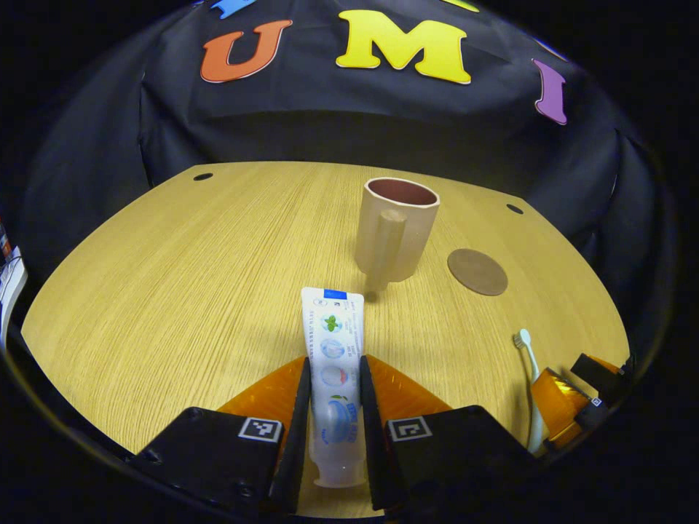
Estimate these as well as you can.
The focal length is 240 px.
Query: what is distance of point column 493, row 319 to the camera
Result: ~9 inches.
Query: What is the depth value of point column 394, row 209?
Result: ~8 inches.
Query: Could you tell me how far apart point column 394, row 209 and point column 474, row 226 really are?
Result: ~11 inches.
Query: Looking at this photo, what's the depth of point column 215, row 214?
Result: ~13 inches.
Query: Depth check: which is nearer the camera, point column 346, row 316 or point column 378, row 189?
Result: Point column 346, row 316.
